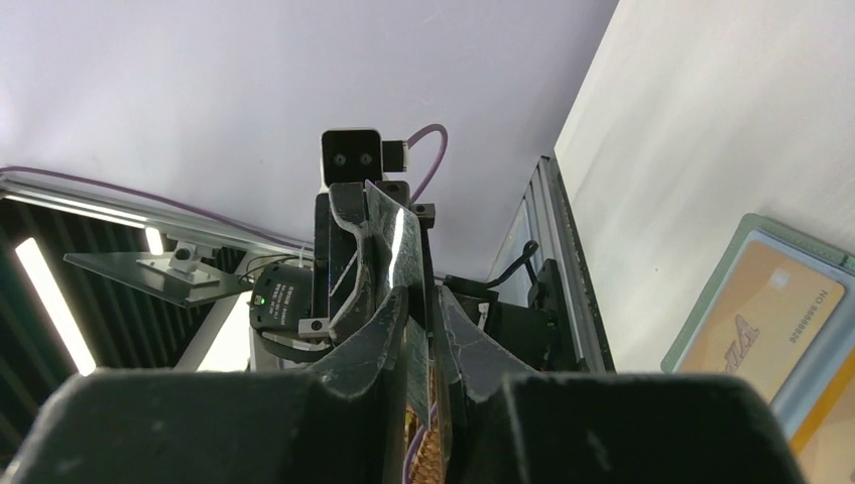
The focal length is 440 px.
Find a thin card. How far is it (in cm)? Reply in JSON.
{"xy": [778, 297], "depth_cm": 19.4}
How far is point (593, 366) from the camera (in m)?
0.362
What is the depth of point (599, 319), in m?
0.377
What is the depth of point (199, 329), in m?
3.281
